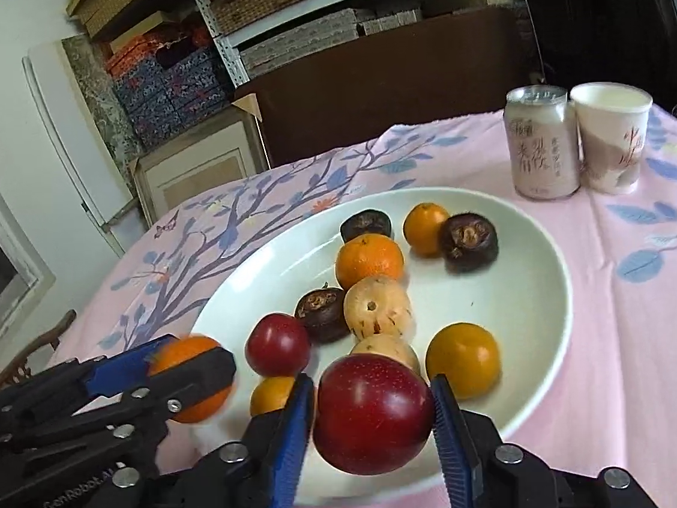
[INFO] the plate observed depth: 21.5 cm
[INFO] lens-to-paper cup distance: 21.5 cm
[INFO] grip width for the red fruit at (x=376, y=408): 3.4 cm
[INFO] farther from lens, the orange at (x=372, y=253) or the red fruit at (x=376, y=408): the orange
